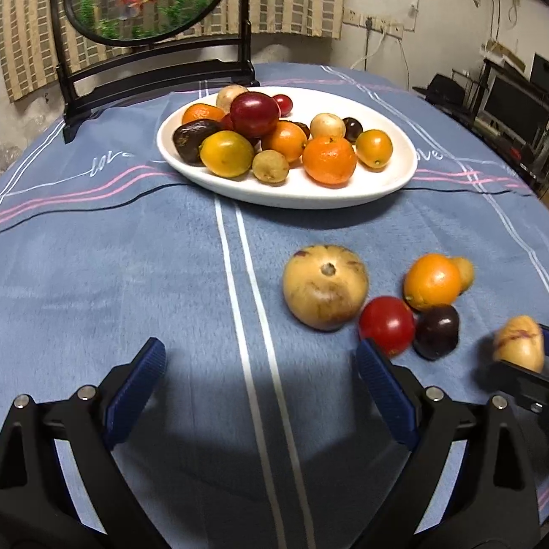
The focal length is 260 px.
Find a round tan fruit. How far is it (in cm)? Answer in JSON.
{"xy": [324, 279], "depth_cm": 12.0}
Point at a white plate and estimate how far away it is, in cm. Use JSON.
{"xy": [300, 193], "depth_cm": 15.0}
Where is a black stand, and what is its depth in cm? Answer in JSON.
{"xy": [239, 71], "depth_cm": 38.3}
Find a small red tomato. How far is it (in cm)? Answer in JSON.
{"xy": [387, 321], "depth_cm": 11.0}
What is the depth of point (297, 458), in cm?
9.4
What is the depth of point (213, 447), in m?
0.097
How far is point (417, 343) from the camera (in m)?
0.119
